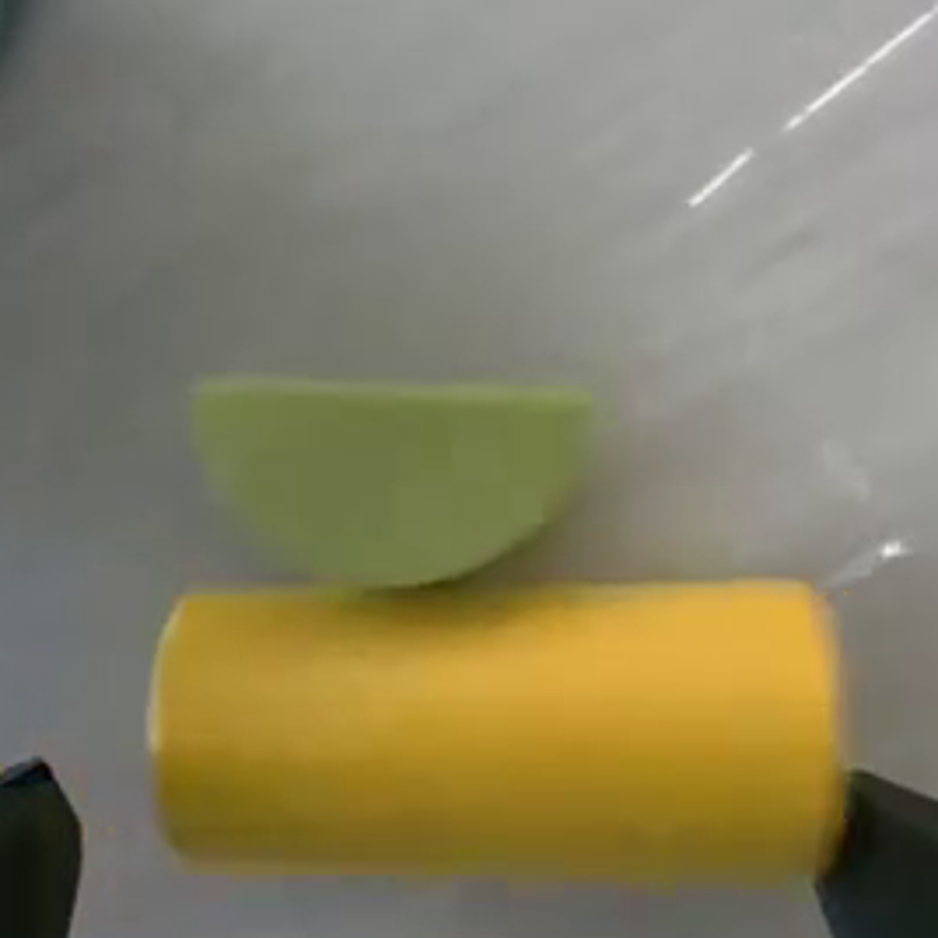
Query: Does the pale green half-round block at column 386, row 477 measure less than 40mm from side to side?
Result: yes
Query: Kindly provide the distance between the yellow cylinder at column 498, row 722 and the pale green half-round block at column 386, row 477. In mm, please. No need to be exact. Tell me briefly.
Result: Straight line: 26mm.
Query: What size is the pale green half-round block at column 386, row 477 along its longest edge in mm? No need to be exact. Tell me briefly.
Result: Probably 35mm.
